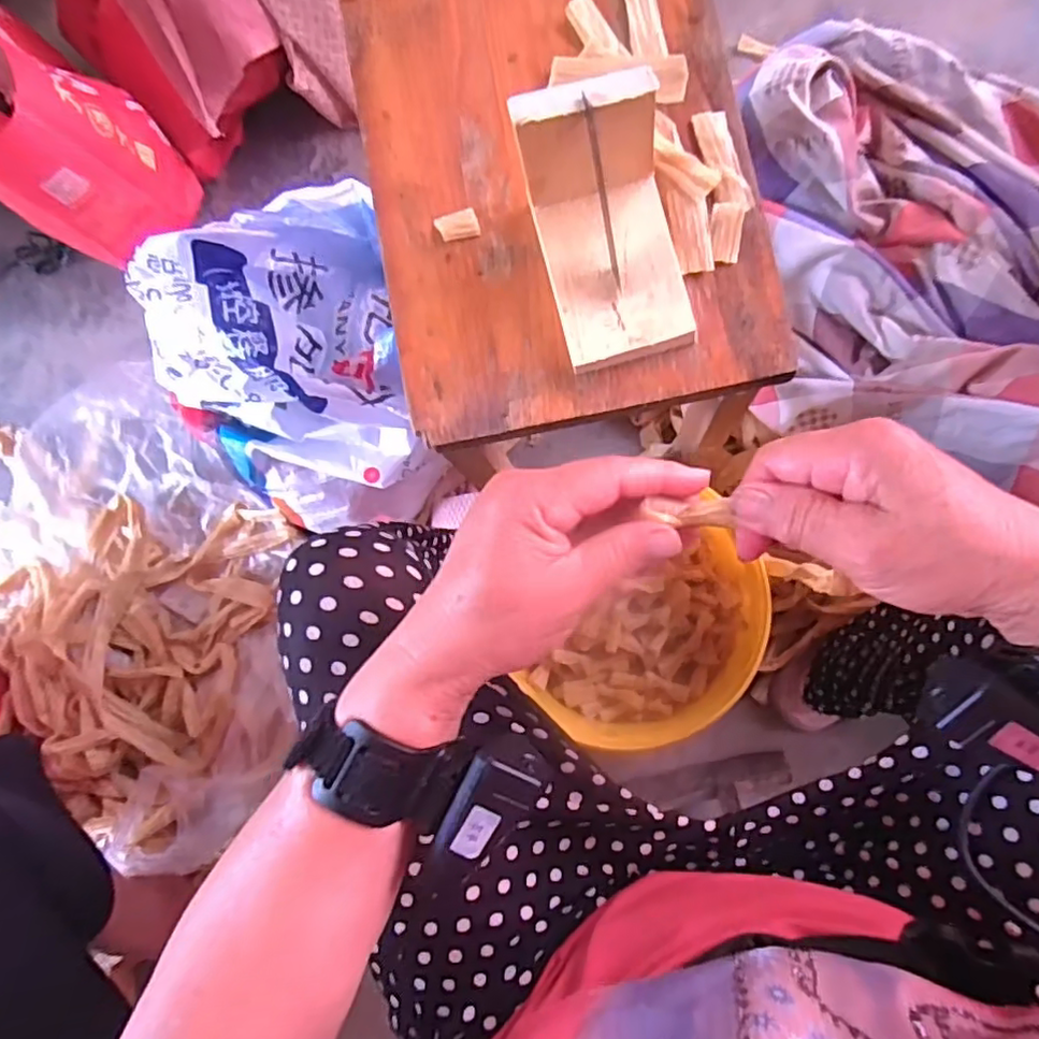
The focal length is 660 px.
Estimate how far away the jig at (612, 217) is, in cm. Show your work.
Edge pixels: (577, 79), (638, 358)
Actual span ~ 15.8 cm
Apparent span = sqrt((638 - 577)**2 + (358 - 79)**2) = 286 px
Depth = focal length * actual span / apparent span = 660 * 15.8 / 286 = 36.5 cm
